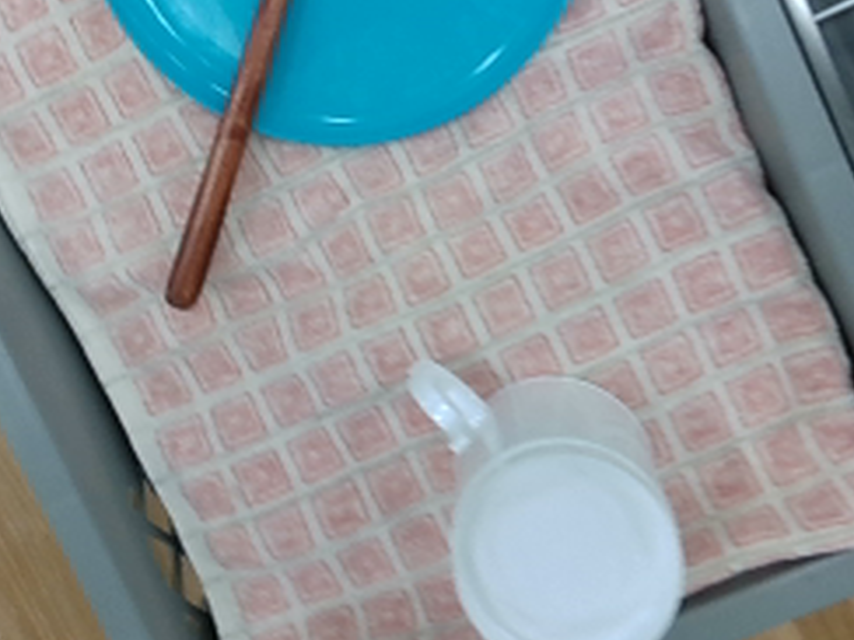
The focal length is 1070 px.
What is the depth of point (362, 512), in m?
0.395
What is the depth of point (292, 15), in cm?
37.0
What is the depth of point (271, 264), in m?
0.390
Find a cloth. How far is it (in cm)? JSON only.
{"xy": [586, 229], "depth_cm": 37.7}
